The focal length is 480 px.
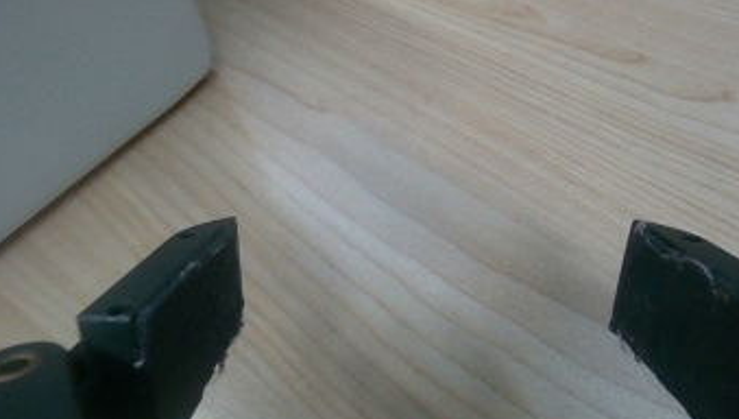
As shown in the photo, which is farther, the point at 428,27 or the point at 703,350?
the point at 428,27

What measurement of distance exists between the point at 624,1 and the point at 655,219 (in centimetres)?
11.0

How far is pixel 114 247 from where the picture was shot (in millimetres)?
157

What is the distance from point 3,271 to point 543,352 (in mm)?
172

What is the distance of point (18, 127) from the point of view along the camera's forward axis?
139 mm

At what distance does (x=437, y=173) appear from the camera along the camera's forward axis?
0.165 m

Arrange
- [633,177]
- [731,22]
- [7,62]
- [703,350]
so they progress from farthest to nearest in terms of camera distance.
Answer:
1. [731,22]
2. [633,177]
3. [7,62]
4. [703,350]

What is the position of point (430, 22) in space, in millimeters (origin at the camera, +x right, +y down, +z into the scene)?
(26, -80, 205)

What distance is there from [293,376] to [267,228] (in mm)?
50

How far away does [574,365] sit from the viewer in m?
0.130

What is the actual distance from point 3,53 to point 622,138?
0.628 ft

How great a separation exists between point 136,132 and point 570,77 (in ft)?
0.542

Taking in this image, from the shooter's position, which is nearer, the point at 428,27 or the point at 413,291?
the point at 413,291

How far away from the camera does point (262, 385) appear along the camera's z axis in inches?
5.21

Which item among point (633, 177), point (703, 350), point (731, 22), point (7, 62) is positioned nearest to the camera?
point (703, 350)

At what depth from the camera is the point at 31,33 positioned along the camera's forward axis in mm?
129

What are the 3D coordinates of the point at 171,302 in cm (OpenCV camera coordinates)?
(-2.9, 1.4, 7.0)

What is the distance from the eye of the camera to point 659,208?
0.153m

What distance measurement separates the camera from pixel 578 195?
0.158 m

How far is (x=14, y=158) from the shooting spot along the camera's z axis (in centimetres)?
14.3

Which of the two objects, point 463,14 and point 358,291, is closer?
point 358,291

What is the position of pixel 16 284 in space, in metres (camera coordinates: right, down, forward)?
(-0.113, 0.024, 0.153)

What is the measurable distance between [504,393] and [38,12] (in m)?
0.161
